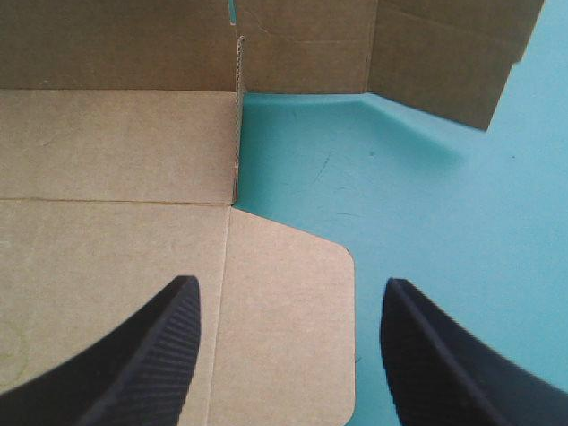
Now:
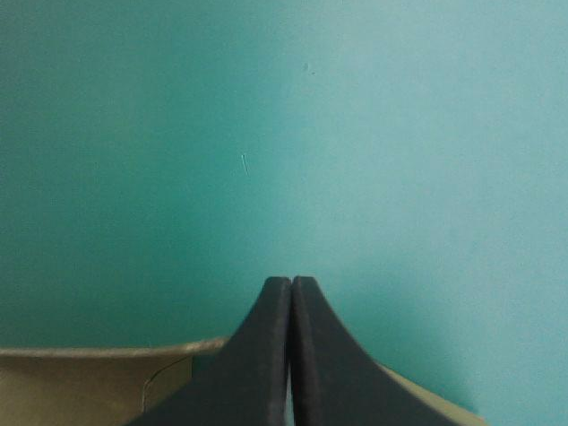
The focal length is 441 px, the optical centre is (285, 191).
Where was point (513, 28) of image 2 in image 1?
out of view
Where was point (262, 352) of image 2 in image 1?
on the gripper
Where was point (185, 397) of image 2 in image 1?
on the gripper
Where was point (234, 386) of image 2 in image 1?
on the gripper
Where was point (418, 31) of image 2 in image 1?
out of view
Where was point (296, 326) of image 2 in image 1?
on the gripper
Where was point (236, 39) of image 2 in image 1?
out of view
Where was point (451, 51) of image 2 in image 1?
out of view
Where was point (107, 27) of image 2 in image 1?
out of view
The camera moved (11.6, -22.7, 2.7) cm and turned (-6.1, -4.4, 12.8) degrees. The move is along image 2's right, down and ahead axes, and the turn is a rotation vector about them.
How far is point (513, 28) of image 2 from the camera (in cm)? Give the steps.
Same point in image 1: out of view, so can't triangulate
Depth ≈ 33.7 cm
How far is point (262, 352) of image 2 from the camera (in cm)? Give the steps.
Same point in image 1: it moves with the camera, so can't triangulate
Depth ≈ 8.1 cm
